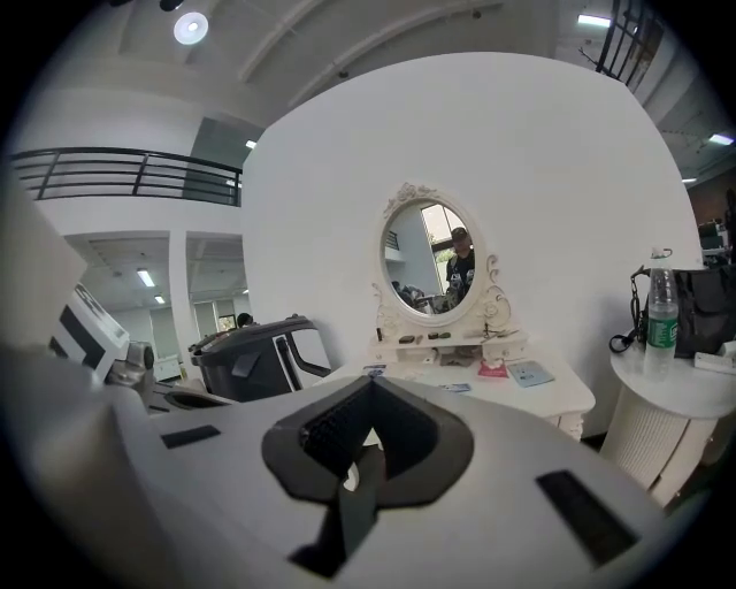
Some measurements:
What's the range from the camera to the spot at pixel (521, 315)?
About 59.4 centimeters
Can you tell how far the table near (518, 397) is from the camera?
About 34.7 centimeters
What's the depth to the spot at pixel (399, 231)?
About 88.8 centimeters
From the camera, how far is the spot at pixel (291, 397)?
About 7.7 centimeters
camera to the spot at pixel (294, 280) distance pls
About 140.7 centimeters
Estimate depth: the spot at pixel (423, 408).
About 6.7 centimeters
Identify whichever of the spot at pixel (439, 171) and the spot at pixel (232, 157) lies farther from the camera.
The spot at pixel (232, 157)
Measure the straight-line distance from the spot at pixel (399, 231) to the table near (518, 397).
About 85.4 centimeters
